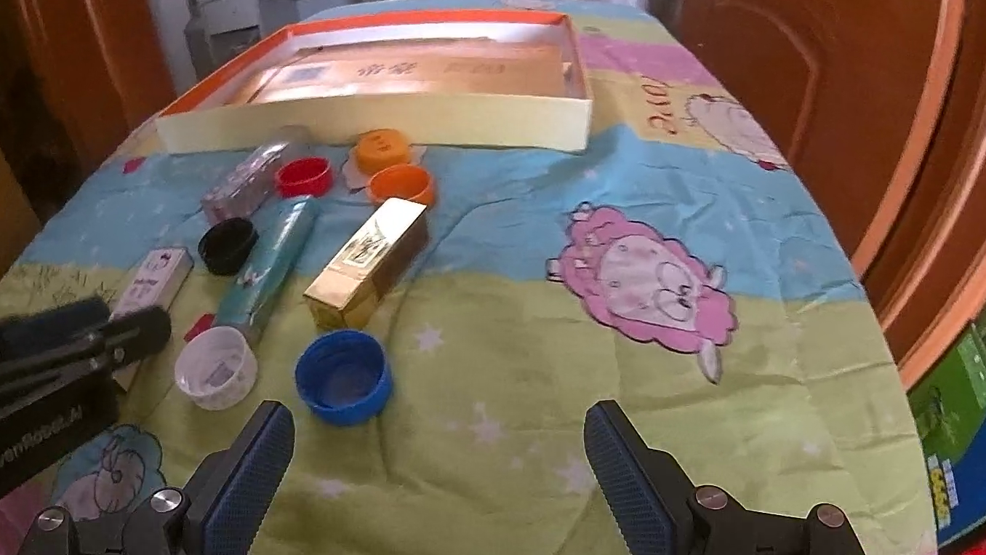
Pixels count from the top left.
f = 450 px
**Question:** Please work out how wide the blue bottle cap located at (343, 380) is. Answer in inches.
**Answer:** 1.2 inches

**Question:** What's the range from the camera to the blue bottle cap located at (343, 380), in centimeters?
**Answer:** 14.4 centimeters

